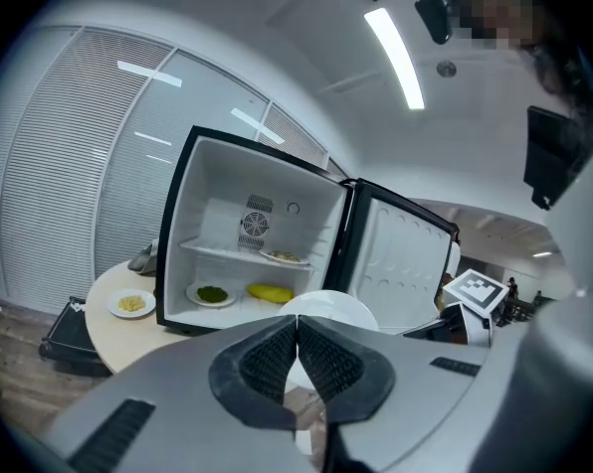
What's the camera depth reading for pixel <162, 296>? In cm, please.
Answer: About 25cm
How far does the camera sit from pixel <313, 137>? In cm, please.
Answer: About 181cm
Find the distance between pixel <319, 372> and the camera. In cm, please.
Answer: About 7cm
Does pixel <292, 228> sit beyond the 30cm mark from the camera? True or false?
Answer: True
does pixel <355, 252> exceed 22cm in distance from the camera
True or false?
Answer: True
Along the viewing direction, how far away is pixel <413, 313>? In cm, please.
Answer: About 38cm
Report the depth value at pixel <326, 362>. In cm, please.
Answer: About 7cm
